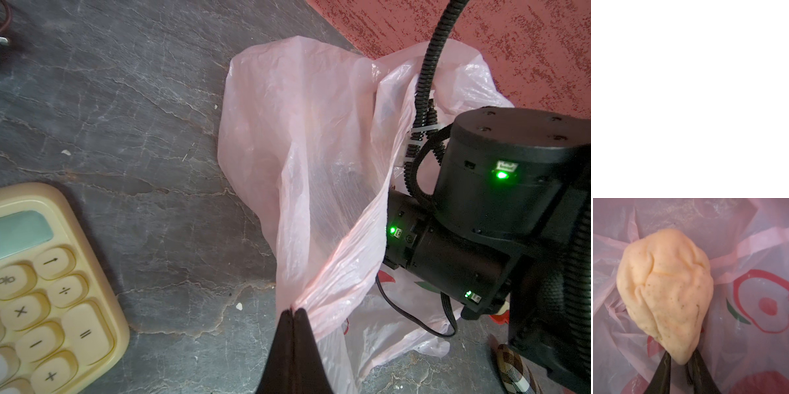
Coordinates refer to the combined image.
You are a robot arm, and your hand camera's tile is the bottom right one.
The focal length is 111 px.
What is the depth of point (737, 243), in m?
0.109
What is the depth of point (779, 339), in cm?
8.3
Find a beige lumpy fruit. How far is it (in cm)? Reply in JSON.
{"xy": [664, 286], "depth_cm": 6.8}
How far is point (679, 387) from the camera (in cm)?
9.4
